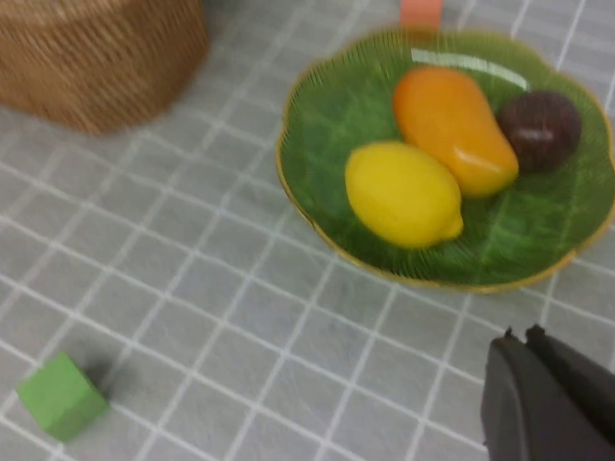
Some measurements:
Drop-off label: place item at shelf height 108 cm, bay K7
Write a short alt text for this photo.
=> A green dish of fruit-like items sits on a grey gridded surface near a small green block.
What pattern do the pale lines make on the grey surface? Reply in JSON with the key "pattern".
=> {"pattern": "grid"}
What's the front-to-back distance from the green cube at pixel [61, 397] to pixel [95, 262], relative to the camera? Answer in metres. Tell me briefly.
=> 0.083 m behind.
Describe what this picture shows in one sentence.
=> A dark gripper reaches in at the lower right over a grey surface holding a scalloped dish with a lemon and other fruit-like items, a green cube and part of a brown woven basket.
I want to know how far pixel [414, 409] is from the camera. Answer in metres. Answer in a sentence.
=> Its depth is about 0.361 m.
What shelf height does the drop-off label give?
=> 108 cm
